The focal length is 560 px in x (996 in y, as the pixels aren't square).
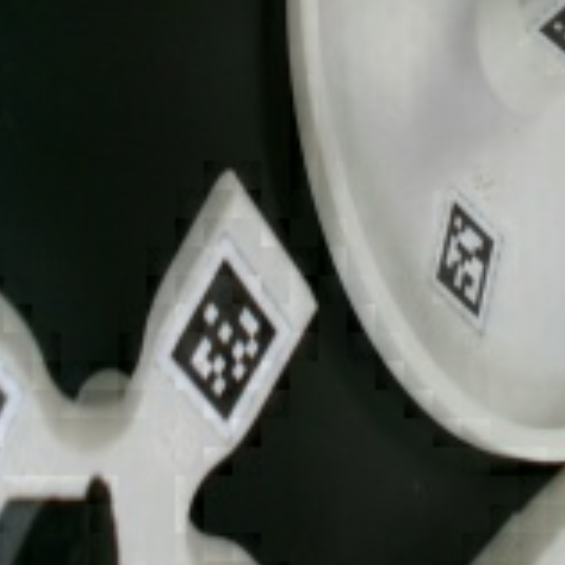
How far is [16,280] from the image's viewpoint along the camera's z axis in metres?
0.187

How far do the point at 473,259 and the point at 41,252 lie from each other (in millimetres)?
157

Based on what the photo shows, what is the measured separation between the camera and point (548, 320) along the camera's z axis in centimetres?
22.7

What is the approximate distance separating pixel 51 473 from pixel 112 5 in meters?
0.098

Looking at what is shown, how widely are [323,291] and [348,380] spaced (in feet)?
0.069

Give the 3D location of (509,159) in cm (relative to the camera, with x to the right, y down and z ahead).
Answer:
(9.4, -2.9, 22.7)

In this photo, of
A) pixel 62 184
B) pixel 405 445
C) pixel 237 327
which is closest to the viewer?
pixel 237 327

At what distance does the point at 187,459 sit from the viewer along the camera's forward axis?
0.152 meters

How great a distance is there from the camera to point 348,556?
207mm

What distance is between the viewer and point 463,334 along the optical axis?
0.217 meters

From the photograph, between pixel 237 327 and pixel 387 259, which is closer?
pixel 237 327

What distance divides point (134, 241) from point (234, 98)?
45 mm

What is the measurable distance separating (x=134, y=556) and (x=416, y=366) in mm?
99

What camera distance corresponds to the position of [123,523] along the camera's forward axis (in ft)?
0.497

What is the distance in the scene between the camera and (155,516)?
154mm

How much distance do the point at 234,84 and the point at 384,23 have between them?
0.060 metres

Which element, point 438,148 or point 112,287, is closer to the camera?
point 112,287

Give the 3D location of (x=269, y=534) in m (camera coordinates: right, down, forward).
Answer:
(-0.004, 0.049, 0.200)

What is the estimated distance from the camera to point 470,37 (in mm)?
225

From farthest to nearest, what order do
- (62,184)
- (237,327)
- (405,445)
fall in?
(405,445), (62,184), (237,327)

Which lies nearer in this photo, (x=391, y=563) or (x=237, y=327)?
(x=237, y=327)

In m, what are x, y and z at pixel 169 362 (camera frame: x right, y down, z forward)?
(-0.028, 0.011, 0.143)

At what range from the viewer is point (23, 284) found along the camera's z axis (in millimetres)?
187
